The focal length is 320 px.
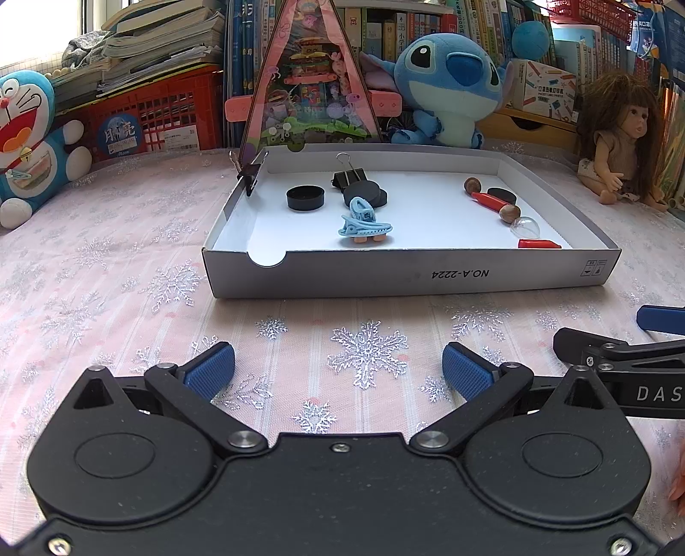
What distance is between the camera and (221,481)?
0.047 m

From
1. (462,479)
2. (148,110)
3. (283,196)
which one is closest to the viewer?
(462,479)

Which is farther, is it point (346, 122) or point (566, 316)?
point (346, 122)

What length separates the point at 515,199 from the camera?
0.295 metres

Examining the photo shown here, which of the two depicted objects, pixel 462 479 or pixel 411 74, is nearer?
pixel 462 479

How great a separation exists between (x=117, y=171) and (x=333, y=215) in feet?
1.244

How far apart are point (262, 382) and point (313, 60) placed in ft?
1.138

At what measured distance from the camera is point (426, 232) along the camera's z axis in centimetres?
25.0

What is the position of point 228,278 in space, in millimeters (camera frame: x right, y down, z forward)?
(-64, 5, 173)

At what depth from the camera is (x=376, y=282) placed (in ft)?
0.586

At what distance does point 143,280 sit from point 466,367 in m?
0.210

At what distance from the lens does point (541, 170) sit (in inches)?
16.28

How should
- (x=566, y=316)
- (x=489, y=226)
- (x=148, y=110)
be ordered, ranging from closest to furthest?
(x=566, y=316) < (x=489, y=226) < (x=148, y=110)

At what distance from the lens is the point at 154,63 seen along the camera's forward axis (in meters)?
0.339

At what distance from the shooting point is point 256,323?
172 mm

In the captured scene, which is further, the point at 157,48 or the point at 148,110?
the point at 148,110

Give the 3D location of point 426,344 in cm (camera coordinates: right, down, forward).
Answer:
(4.5, 3.9, 16.2)

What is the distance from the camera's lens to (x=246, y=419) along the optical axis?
0.126m

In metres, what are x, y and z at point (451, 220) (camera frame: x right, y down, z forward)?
(0.097, -0.044, 0.269)

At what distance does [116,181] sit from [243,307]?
349mm

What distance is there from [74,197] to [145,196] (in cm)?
16.1

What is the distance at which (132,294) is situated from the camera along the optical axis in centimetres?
18.5

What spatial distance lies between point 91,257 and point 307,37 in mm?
327
